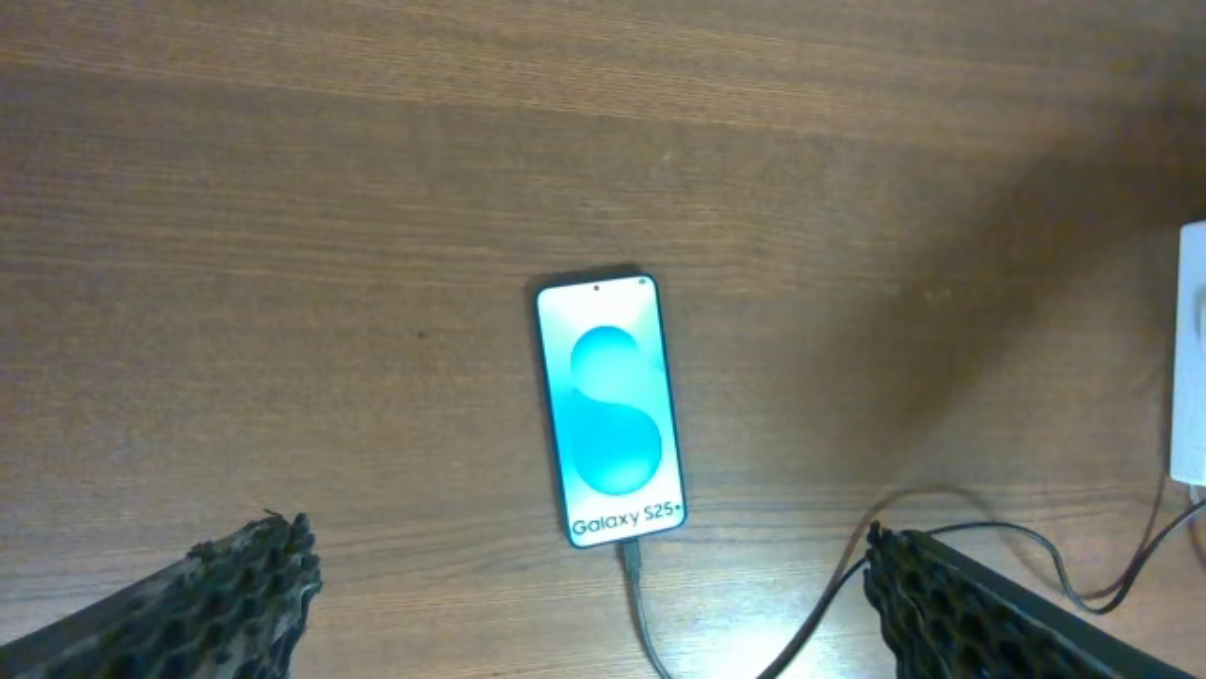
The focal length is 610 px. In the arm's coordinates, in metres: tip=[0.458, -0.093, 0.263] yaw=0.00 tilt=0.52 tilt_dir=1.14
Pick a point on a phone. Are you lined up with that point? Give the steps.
Phone: at (596, 314)
Where the gripper would land: (493, 405)
Gap right in the picture: about 0.059 m
Gap up in the picture: about 0.054 m
Picture right, in the arm's axes = (cos(yaw), sin(yaw)) = (cos(0.00), sin(0.00)) = (1.000, 0.000)
Picture up, in the arm's axes = (-sin(yaw), cos(yaw)) = (0.000, 1.000)
Move = gap right * picture right + gap up * picture up = 0.059 * (1.000, 0.000) + 0.054 * (0.000, 1.000) = (0.059, 0.054) m
Target = tip + move = (0.458, -0.093) + (0.059, 0.054) = (0.517, -0.039) m
Length of the move = sqrt(0.059^2 + 0.054^2) = 0.080 m
Lined up (within 0.02 m)? 0.080 >= 0.02, so no
